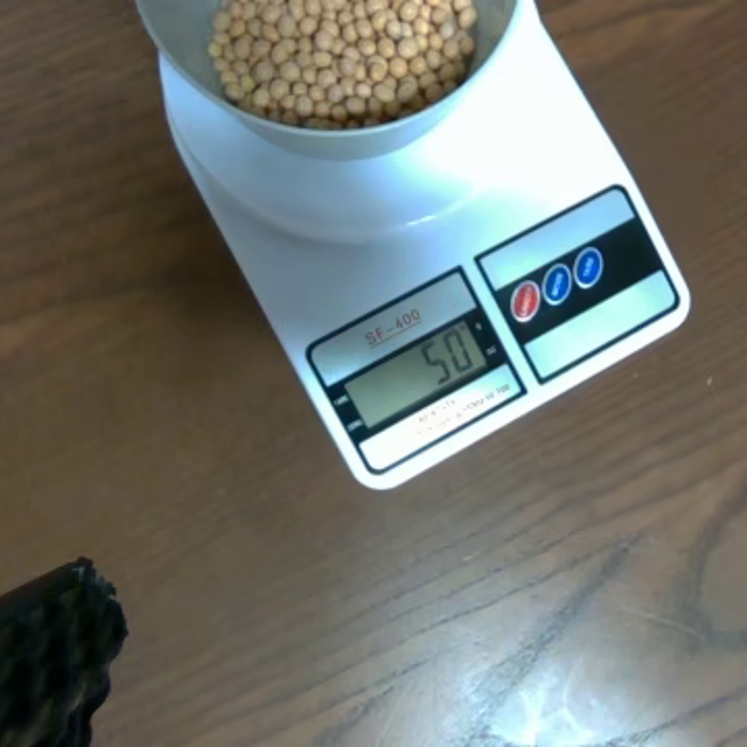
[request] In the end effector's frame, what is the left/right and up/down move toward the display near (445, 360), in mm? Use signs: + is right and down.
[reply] 1, 36
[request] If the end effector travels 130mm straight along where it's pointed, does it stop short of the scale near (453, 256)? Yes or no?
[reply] Yes.
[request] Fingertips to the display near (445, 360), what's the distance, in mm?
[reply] 166
